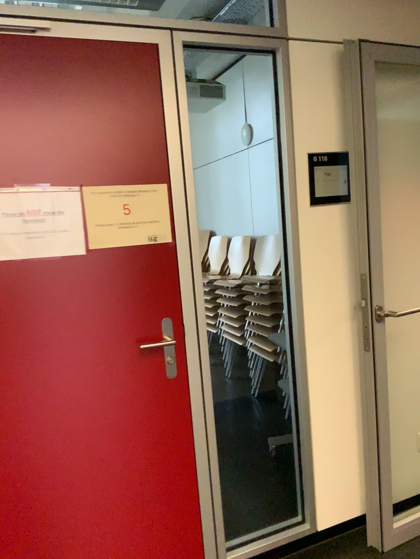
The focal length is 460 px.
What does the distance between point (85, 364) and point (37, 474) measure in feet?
1.29

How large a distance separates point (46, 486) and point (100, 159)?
1.13 m

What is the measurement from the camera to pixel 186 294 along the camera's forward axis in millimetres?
1731

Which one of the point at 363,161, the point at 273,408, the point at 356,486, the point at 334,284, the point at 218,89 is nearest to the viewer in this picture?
the point at 363,161

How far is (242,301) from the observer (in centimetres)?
368

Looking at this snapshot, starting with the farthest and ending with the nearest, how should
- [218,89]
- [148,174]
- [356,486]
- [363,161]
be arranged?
[218,89], [356,486], [363,161], [148,174]

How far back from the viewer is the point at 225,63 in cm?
424

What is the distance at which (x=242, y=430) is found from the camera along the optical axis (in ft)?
10.6

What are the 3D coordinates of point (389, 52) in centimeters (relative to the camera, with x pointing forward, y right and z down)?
(182, 71, -87)

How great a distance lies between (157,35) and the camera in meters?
1.61

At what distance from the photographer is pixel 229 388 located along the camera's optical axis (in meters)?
3.62

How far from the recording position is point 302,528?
2062mm

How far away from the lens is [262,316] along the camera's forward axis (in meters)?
3.51

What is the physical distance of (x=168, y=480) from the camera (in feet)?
5.75

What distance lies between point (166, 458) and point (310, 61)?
5.43 feet

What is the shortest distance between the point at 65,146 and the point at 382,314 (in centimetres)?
138

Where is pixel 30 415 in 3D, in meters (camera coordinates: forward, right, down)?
(1.54, -0.59, 0.47)

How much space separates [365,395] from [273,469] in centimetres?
104

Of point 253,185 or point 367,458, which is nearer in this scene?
point 367,458

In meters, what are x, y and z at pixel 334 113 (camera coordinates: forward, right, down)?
(1.88, 0.51, -0.65)

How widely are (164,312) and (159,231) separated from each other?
0.29 metres

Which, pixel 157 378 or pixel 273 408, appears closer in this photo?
pixel 157 378

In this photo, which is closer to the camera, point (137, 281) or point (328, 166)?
point (137, 281)
